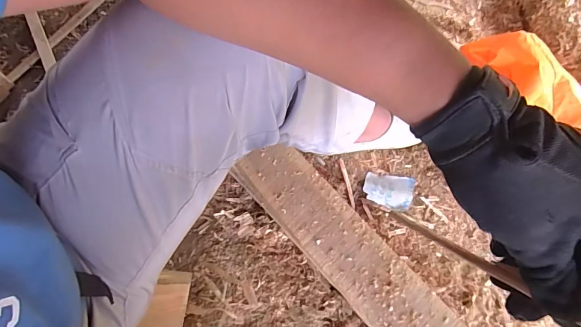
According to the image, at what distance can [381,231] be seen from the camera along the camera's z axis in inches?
27.94

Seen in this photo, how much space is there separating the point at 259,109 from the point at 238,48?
7.0 centimetres

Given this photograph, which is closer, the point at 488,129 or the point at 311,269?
the point at 488,129

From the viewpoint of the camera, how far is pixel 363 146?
29.20 inches

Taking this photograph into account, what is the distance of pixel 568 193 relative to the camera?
18.5 centimetres

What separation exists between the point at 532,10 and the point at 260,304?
2.896ft

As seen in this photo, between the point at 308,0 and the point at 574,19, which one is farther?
the point at 574,19

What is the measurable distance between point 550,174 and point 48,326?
0.361 meters

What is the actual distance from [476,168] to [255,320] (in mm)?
550

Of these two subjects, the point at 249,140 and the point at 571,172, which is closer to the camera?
the point at 571,172

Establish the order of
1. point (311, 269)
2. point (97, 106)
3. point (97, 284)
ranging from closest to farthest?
point (97, 106)
point (97, 284)
point (311, 269)

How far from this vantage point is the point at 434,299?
0.616 m

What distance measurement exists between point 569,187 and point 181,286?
0.569 m

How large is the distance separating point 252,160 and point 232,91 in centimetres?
39.9

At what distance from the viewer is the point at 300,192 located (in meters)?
0.663

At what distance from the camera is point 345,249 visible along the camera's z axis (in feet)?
2.074

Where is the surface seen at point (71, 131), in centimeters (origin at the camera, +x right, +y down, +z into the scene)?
(-18.4, -2.7, 29.6)

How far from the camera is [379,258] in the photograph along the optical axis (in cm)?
63.2

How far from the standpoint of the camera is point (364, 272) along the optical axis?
62.2cm

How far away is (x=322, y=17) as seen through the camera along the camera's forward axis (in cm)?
20.1

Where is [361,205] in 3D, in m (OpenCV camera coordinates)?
(0.147, 0.088, 0.733)

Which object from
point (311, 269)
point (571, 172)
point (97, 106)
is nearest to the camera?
point (571, 172)

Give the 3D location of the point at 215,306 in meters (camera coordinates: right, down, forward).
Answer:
(-0.136, 0.257, 0.635)
